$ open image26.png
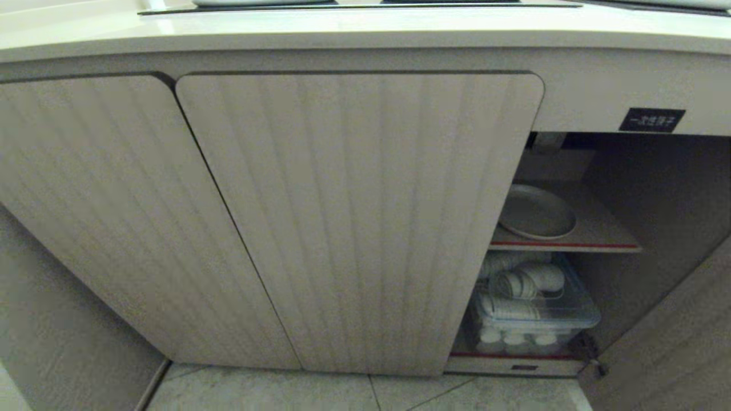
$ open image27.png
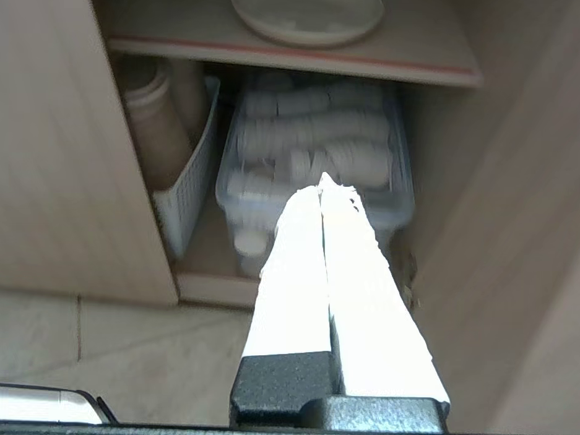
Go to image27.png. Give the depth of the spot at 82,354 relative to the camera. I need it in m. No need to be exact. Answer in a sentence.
Looking through the camera, the spot at 82,354 is about 0.72 m away.
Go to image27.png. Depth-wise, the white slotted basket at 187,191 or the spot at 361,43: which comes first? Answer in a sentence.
Between the spot at 361,43 and the white slotted basket at 187,191, the nearer to the camera turns out to be the spot at 361,43.
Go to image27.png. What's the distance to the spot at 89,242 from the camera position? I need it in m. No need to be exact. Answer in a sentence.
The spot at 89,242 lies at roughly 0.61 m from the camera.
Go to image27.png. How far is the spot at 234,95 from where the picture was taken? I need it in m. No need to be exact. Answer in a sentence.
The picture puts the spot at 234,95 at a depth of 0.86 m.
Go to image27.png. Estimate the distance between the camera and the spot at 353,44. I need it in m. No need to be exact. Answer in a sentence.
The distance from the camera to the spot at 353,44 is 0.50 m.
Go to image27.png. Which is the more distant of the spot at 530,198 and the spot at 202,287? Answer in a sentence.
Measured from the camera, the farther of the spot at 530,198 and the spot at 202,287 is the spot at 202,287.
